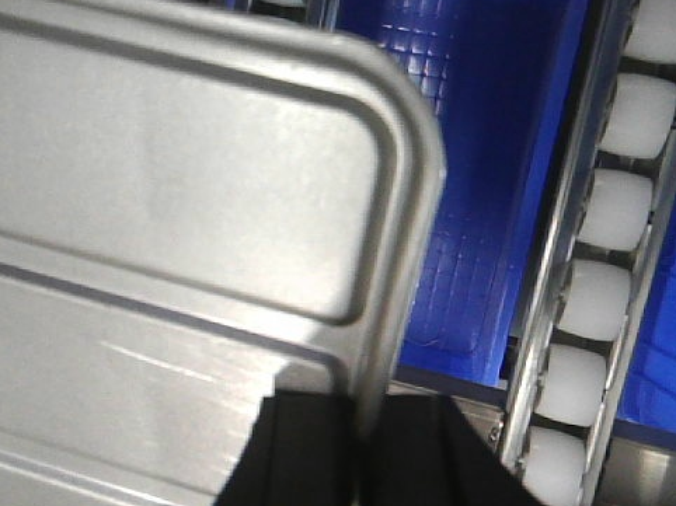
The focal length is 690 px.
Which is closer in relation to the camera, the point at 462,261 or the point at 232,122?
the point at 232,122

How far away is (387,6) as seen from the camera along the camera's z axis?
698 millimetres

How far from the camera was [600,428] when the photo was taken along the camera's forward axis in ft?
0.87

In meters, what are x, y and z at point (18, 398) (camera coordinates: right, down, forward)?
(-0.062, 0.029, 0.138)

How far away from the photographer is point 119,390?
0.434ft

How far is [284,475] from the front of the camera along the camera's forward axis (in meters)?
0.09

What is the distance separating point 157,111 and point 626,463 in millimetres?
237

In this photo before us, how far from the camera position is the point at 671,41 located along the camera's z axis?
25.6 centimetres

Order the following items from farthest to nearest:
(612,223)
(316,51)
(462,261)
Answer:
(462,261) → (612,223) → (316,51)

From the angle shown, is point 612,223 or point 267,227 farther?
point 612,223

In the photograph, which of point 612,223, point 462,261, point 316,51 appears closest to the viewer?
point 316,51

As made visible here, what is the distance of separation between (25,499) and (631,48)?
241 mm

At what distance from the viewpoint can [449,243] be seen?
68.6 cm

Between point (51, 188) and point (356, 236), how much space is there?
0.06m

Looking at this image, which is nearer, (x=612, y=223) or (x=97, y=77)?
(x=97, y=77)

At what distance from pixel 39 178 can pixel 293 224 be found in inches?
1.85

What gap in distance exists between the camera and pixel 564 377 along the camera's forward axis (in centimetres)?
26.3

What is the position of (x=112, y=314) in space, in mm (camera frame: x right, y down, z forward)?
(-41, 11, 129)

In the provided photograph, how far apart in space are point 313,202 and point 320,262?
10mm

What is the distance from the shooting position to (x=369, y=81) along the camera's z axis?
108 mm

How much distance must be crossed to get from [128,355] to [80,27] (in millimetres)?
58

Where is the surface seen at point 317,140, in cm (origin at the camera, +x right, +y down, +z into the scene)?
(-0.3, -1.8, 11.3)

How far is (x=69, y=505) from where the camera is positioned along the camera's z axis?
0.14m
